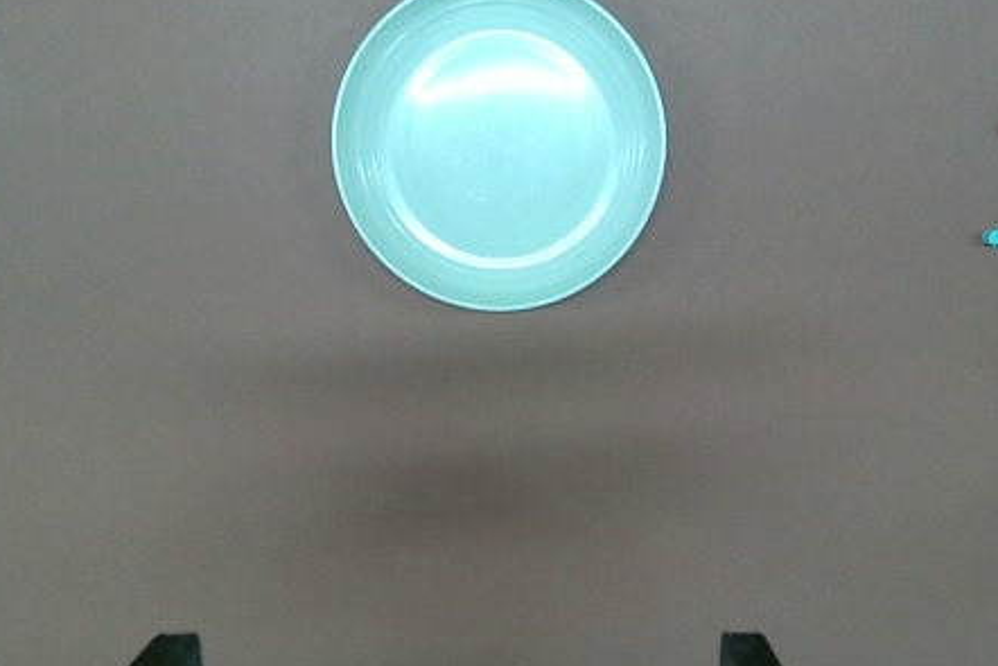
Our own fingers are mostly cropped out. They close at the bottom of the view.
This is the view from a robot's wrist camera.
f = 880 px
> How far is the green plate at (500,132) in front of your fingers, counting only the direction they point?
383 millimeters.
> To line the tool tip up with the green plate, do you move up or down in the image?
Up.
